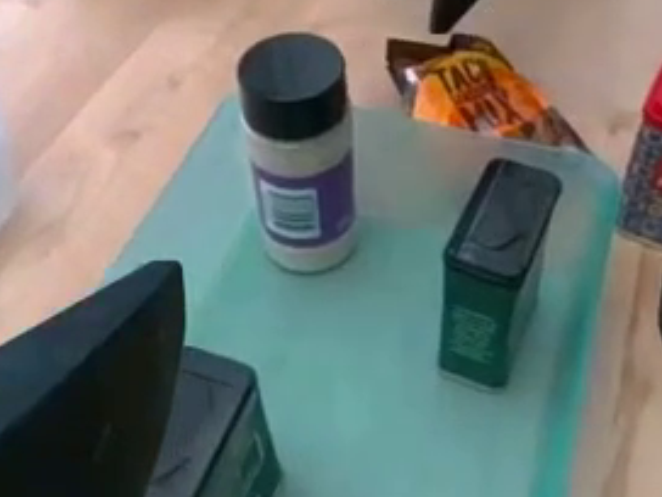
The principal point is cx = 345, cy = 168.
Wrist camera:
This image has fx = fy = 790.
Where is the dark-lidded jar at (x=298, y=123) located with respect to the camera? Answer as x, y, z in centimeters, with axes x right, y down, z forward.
[-1.9, -1.8, 31.4]
